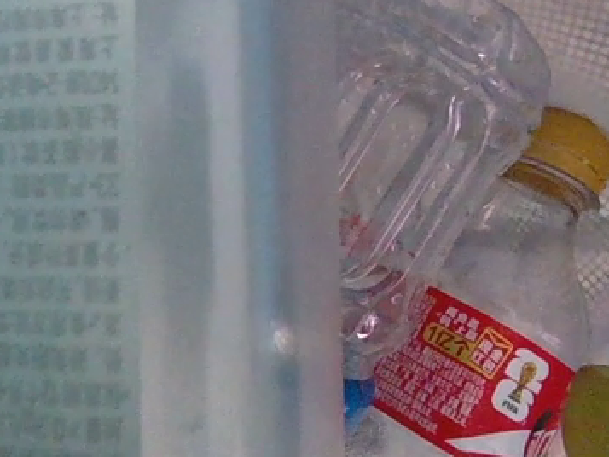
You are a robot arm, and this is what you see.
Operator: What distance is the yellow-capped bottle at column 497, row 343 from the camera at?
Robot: The depth is 15.7 centimetres.
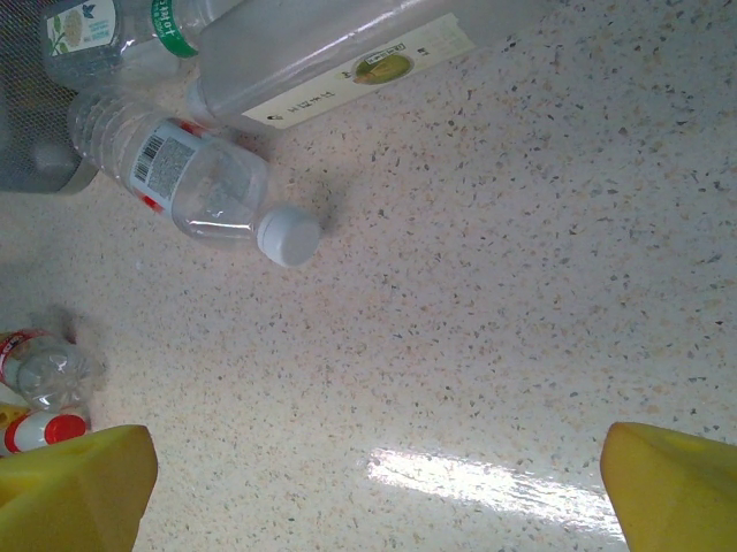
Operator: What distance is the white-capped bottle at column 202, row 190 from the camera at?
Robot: The depth is 24.7 centimetres.
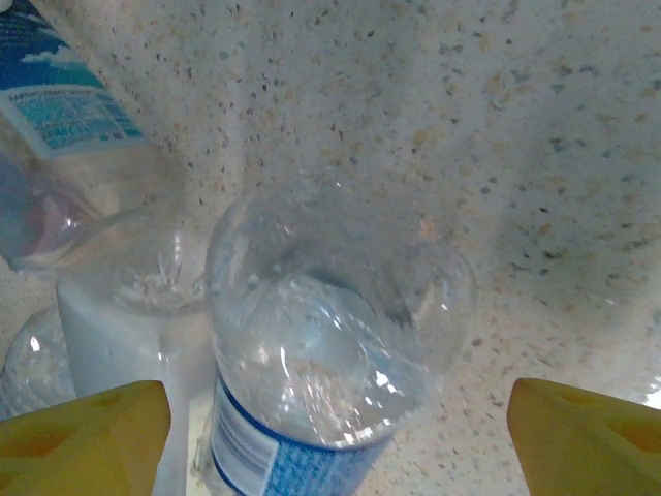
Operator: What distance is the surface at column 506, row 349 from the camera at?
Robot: The depth is 11.8 centimetres.
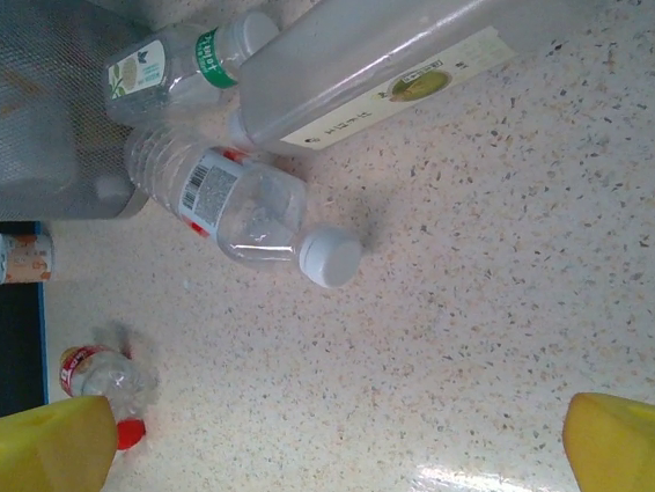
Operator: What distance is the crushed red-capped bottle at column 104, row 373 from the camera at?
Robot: The depth is 43.1 centimetres.
